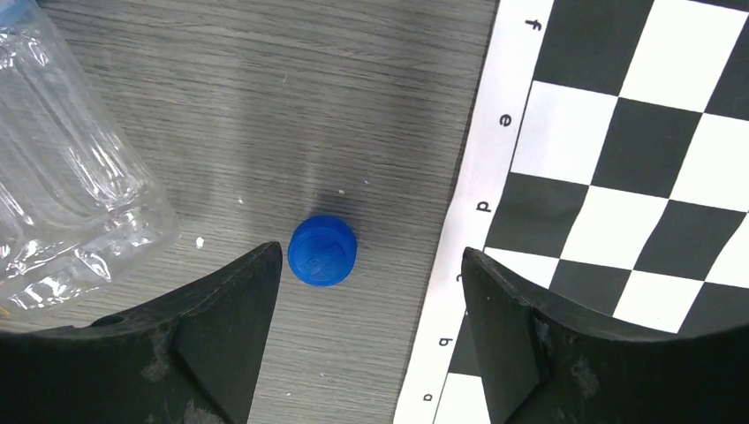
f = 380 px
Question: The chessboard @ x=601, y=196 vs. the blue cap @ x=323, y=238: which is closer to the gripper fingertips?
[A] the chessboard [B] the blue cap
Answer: [B]

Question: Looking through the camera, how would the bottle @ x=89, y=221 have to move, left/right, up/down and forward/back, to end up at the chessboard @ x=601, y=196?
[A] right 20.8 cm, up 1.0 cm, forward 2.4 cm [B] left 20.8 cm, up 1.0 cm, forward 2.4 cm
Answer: [A]

